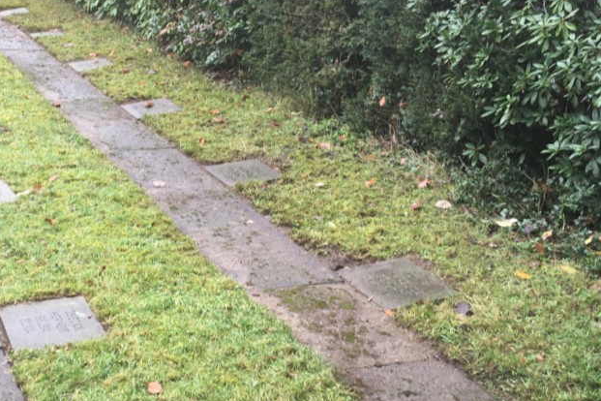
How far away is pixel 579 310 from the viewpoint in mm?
3757

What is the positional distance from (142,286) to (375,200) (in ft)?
5.93

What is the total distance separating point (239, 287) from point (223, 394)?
0.95 meters

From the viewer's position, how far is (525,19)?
15.6 ft

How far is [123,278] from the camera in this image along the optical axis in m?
3.87

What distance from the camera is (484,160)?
16.7ft

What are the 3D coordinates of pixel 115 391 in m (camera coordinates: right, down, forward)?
(-0.68, 0.70, 2.97)

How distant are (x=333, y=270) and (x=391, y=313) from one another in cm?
54

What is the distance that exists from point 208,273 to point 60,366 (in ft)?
3.51

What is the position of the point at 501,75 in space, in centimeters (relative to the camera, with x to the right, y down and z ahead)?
(117, -73, 488)

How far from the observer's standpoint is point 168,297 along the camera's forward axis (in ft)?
12.2

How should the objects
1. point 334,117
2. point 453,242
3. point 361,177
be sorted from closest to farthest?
point 453,242
point 361,177
point 334,117

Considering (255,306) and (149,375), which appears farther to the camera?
(255,306)

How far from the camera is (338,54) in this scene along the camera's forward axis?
21.5ft

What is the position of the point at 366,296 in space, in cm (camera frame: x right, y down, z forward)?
(31, 46, 393)

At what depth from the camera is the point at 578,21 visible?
4.60 metres

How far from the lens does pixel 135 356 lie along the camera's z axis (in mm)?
3217

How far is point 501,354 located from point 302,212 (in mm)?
1822

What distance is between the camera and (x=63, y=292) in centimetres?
371

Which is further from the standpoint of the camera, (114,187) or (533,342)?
(114,187)

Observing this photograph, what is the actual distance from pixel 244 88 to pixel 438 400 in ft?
16.8

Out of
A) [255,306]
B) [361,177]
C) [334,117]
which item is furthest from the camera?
[334,117]

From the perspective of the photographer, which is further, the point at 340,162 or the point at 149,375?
the point at 340,162
